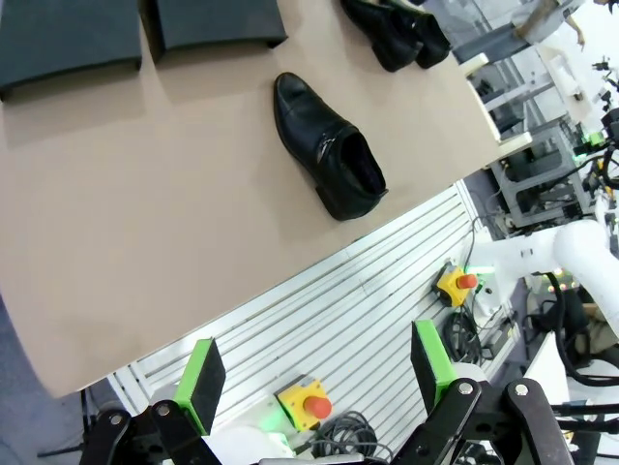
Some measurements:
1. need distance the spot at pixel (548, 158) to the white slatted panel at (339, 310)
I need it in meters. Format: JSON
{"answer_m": 2.549}
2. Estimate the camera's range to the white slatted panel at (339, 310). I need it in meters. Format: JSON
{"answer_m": 0.714}
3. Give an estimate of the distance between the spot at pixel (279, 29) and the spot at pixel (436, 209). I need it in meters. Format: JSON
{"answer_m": 0.634}
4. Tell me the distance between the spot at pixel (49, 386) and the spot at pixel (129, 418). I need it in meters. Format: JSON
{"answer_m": 0.365}
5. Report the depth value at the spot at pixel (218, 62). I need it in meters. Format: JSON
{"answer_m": 0.523}
